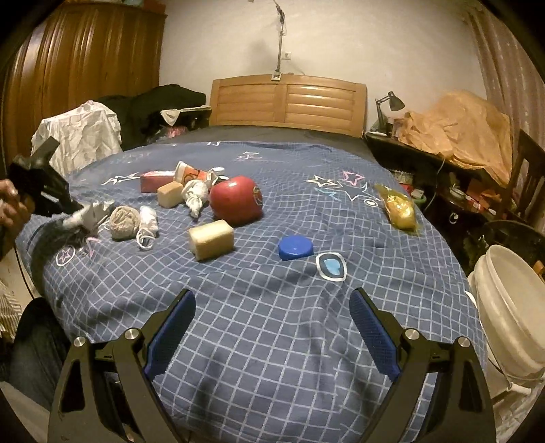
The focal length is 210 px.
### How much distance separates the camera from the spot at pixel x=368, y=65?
1290mm

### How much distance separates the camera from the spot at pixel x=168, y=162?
653mm

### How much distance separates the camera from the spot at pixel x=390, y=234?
262mm

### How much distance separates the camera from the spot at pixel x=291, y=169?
545mm

